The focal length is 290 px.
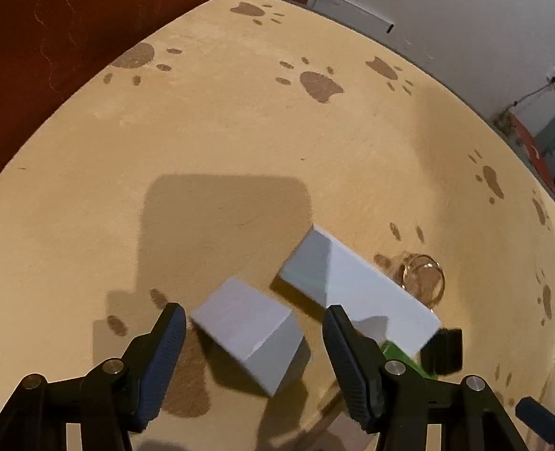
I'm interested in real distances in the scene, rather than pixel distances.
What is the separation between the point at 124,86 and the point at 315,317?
0.20 m

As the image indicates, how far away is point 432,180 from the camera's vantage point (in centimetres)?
22.0

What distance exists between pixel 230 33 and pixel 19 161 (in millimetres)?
211

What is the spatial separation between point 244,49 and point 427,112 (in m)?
0.20

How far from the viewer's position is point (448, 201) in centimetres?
21.7

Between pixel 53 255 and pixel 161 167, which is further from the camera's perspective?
pixel 161 167

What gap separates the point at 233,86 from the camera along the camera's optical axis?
19.8 cm

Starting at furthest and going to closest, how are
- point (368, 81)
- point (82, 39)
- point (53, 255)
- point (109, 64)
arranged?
point (368, 81) > point (109, 64) > point (82, 39) > point (53, 255)

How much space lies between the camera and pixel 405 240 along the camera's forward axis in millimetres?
184

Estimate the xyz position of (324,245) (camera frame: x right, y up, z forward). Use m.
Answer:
(0.022, -0.009, 0.135)

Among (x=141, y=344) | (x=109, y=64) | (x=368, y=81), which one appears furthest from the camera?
(x=368, y=81)

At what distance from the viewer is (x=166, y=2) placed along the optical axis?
0.689 feet

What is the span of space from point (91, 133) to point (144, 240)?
0.08 m

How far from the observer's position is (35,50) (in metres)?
0.11

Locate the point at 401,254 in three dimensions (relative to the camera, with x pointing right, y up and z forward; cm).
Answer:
(8.1, -1.8, 17.8)

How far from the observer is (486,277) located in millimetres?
199

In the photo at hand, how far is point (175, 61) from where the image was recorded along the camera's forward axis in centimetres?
19.7

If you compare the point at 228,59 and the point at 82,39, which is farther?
the point at 228,59

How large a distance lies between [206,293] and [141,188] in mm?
68

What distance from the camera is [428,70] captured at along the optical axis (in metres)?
1.26

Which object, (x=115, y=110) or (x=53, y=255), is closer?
(x=53, y=255)

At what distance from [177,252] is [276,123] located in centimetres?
11.1

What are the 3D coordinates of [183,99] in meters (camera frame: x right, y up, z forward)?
(-0.063, 0.087, 0.181)
